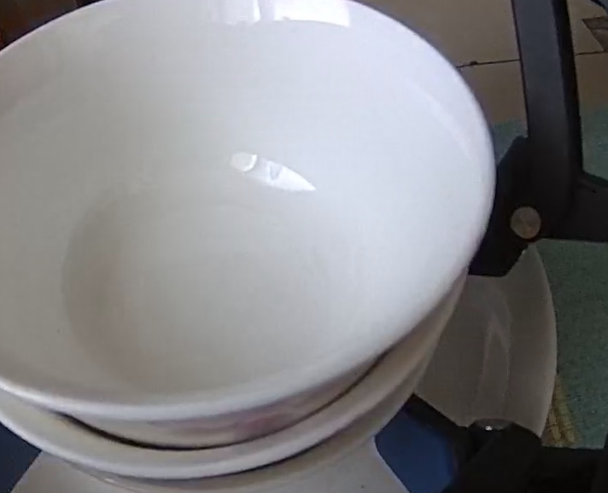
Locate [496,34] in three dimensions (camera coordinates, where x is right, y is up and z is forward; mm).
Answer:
(104, 110, 312)

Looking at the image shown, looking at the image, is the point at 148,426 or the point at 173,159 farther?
the point at 173,159

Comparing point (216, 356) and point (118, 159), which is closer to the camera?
point (216, 356)

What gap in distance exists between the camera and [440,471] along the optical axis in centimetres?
10.5

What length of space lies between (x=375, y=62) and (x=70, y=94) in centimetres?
7.0

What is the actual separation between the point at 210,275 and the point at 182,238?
12 millimetres

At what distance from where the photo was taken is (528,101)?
0.404 feet

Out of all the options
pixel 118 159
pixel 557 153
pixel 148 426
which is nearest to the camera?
pixel 148 426

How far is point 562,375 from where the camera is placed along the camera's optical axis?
194 mm

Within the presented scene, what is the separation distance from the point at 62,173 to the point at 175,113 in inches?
1.22

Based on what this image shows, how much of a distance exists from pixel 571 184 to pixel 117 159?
103 millimetres

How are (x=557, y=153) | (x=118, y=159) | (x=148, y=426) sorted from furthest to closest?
(x=118, y=159) > (x=557, y=153) > (x=148, y=426)

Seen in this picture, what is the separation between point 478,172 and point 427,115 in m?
0.026

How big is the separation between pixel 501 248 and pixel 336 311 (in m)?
0.041

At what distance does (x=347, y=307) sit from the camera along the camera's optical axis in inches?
5.04

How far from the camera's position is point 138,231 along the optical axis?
14.4 centimetres

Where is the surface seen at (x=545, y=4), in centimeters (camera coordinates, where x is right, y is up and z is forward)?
(5.0, 4.8, 11.5)

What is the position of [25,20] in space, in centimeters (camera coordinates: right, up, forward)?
(-15.3, 12.8, 31.5)

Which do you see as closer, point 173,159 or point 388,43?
point 388,43

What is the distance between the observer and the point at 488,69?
29.3 centimetres

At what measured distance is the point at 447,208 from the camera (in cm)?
10.8

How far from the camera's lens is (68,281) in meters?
0.130

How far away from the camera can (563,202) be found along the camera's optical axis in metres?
0.126
